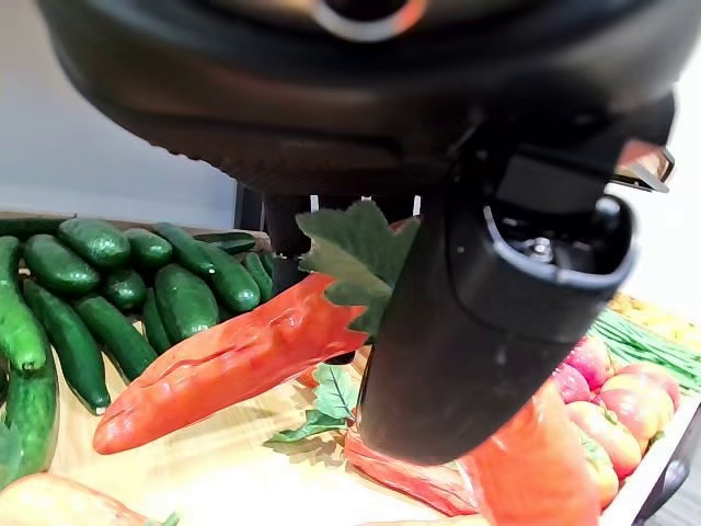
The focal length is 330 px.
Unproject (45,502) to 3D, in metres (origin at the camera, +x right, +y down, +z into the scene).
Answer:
(-0.161, 0.113, 0.163)

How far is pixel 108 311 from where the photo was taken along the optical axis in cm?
32.7

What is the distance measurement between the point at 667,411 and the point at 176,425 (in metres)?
0.45

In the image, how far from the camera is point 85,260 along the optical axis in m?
0.34

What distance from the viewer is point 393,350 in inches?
2.93

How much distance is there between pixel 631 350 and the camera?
0.56 meters

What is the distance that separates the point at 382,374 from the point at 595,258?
0.05m

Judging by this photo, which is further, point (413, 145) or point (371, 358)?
point (371, 358)

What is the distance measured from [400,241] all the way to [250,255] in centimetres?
44.3

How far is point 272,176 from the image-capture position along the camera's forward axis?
0.244ft

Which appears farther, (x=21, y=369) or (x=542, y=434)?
(x=21, y=369)

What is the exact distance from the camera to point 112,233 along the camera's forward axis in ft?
1.16

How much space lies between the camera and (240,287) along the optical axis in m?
0.38

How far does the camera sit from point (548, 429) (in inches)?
4.03

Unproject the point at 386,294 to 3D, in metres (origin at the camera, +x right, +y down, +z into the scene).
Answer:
(0.005, 0.005, 0.090)

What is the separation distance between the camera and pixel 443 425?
0.245ft

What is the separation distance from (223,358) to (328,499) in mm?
196

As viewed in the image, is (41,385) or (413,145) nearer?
(413,145)

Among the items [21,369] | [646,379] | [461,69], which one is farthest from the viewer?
[646,379]

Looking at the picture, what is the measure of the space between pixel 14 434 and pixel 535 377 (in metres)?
0.25

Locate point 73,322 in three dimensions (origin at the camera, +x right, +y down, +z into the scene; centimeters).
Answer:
(-26.3, 4.2, 30.0)

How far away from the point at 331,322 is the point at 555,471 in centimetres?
8.4

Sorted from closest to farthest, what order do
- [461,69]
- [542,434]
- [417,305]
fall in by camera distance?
[461,69] → [417,305] → [542,434]
